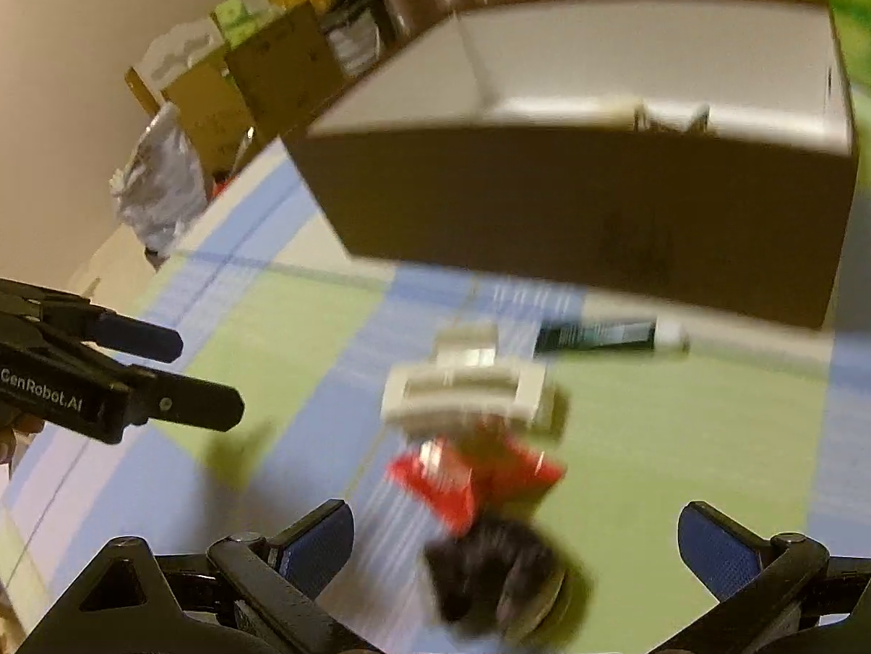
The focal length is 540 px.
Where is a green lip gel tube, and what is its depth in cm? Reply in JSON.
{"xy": [563, 336], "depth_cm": 29.4}
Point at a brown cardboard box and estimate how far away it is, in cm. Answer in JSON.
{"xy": [479, 153], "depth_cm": 25.4}
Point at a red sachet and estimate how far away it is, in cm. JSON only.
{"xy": [459, 476], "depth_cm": 21.8}
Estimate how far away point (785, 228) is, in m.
0.212
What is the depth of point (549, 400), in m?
0.266
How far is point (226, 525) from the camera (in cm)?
27.7
